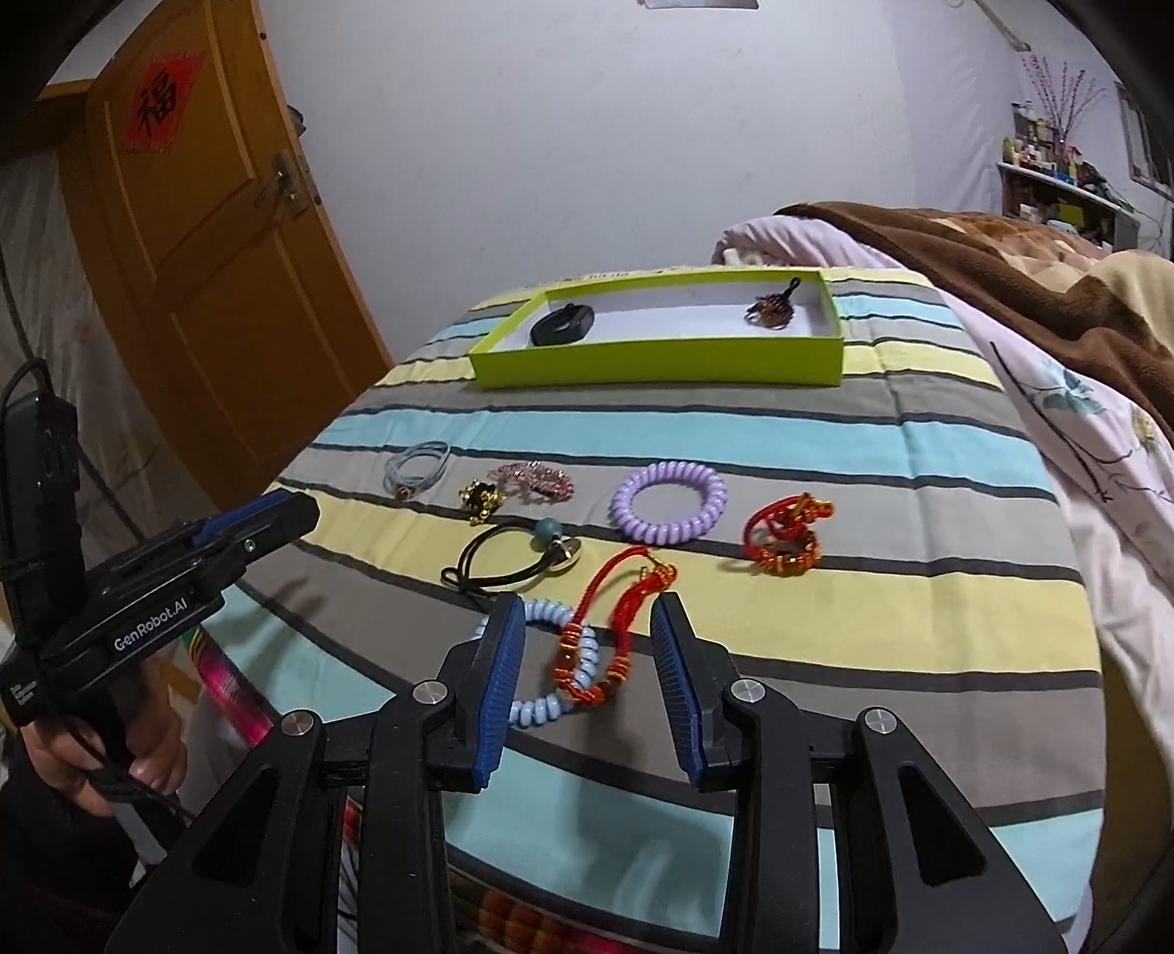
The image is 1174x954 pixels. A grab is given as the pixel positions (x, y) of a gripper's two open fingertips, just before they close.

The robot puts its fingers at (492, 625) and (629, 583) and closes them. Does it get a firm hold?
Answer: No

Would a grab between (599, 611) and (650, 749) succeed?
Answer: No

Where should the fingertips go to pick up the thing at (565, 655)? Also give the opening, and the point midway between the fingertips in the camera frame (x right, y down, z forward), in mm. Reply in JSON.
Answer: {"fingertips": [[531, 682], [623, 663]], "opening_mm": 34, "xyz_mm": [-3, 64, 151]}

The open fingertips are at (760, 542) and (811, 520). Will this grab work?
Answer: No

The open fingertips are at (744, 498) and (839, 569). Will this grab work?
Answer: Yes

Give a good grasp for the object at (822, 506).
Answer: [[779, 486], [795, 589]]

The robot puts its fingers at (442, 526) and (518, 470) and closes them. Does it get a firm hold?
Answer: Yes

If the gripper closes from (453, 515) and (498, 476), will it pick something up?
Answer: Yes

